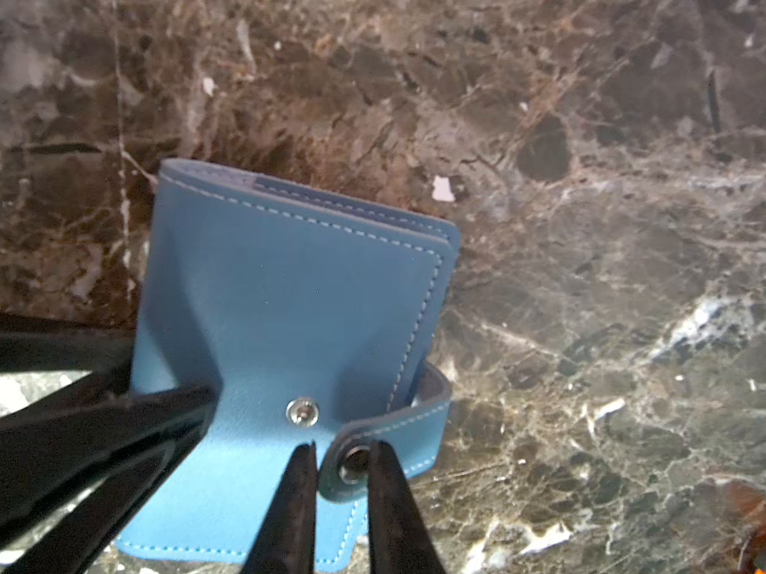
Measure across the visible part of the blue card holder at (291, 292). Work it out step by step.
Physical size ≈ 8.4 cm
Opposite edges: (133, 355), (451, 391)
Size in the image = √((451 - 133)² + (391 - 355)²) = 320 px
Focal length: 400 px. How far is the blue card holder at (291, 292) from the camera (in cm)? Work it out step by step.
Distance = focal length · physical size / size in the image = 400 · 8.4 / 320 = 10.5 cm
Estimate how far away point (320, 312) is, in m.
0.10
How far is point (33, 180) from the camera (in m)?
0.10
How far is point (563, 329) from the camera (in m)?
0.13
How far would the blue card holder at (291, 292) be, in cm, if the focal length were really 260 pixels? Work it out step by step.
Distance = focal length · physical size / size in the image = 260 · 8.4 / 320 = 6.8 cm
